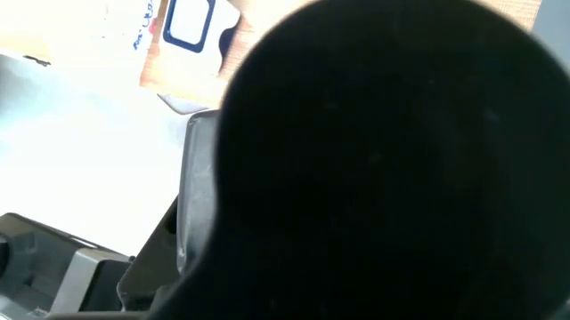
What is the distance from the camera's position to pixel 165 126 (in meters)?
1.460

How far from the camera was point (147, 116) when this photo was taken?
1.499m

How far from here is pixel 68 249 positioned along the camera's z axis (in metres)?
0.445

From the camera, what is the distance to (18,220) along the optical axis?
0.483 m

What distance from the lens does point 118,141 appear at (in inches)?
59.70

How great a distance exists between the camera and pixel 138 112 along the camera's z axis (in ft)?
4.988

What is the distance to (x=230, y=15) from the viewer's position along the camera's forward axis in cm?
45.7

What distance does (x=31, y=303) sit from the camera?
1.419ft

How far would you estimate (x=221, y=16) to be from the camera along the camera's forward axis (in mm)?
457
